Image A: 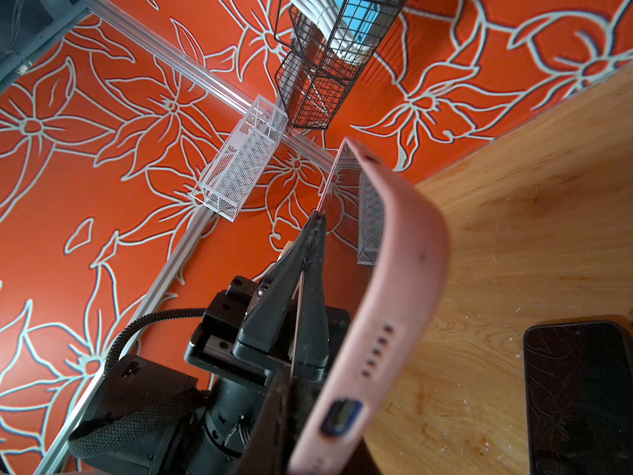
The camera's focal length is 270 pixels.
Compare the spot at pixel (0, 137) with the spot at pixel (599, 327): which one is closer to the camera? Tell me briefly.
It's the spot at pixel (599, 327).
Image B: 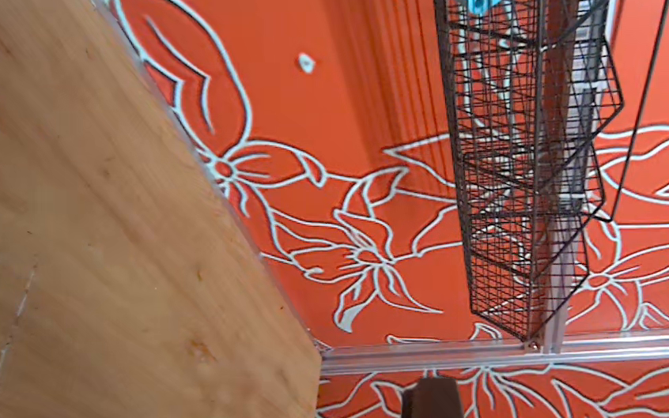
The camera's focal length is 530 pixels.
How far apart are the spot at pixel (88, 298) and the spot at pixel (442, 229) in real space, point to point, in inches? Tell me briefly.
I'd say 16.2 in.
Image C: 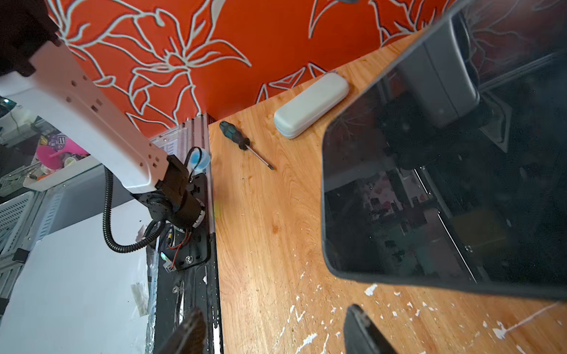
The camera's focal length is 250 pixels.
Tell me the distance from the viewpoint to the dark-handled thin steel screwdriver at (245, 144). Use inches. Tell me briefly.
Roughly 22.2 in from the viewpoint.
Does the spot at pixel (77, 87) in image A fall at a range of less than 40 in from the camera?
yes
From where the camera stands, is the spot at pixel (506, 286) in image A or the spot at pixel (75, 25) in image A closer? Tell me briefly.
Looks like the spot at pixel (506, 286) in image A.
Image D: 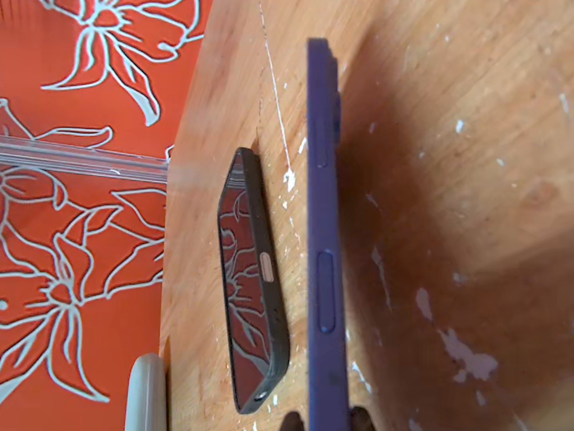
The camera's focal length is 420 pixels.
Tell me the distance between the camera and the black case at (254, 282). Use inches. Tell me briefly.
9.7 in.
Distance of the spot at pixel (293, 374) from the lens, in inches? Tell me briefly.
Around 8.2 in.
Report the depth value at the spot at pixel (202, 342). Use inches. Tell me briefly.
The spot at pixel (202, 342) sits about 16.4 in away.
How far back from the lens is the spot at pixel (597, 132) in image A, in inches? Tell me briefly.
About 12.6 in from the camera.
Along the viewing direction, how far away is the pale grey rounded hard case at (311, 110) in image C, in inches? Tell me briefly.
Depth: 20.8 in.
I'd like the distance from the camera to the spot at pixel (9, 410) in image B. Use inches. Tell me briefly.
Looks like 13.5 in.
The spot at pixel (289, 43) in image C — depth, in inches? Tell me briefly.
About 24.7 in.
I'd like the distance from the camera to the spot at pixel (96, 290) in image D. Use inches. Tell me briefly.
Maybe 30.7 in.
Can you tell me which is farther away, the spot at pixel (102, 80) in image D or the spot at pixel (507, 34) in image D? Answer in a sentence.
The more distant is the spot at pixel (102, 80) in image D.
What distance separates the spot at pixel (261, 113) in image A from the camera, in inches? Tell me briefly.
Estimated at 24.0 in.
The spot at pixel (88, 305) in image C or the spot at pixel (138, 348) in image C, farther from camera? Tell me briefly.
Probably the spot at pixel (88, 305) in image C.
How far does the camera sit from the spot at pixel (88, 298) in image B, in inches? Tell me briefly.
It's about 16.2 in away.
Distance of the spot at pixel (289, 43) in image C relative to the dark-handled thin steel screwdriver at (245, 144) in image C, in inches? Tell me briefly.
My estimate is 10.7 in.
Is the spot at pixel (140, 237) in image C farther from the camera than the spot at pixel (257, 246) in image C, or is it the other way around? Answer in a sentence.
I'd go with the spot at pixel (140, 237) in image C.
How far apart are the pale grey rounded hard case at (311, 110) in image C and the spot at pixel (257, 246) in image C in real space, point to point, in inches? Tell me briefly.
Roughly 11.2 in in a straight line.
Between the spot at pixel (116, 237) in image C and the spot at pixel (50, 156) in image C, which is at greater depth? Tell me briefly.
It's the spot at pixel (50, 156) in image C.
